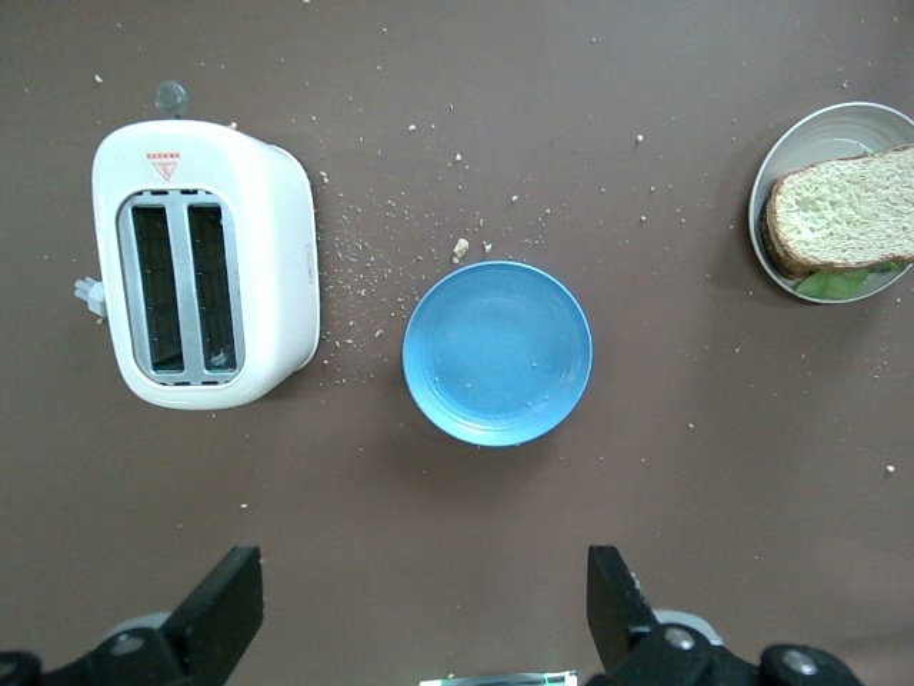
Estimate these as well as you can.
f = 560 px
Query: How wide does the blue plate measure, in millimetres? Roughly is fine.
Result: Roughly 197 millimetres
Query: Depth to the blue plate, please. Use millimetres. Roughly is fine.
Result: Roughly 595 millimetres
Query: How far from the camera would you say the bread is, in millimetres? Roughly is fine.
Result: Roughly 551 millimetres
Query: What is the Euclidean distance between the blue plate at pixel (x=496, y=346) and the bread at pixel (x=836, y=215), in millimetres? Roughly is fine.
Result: Roughly 367 millimetres
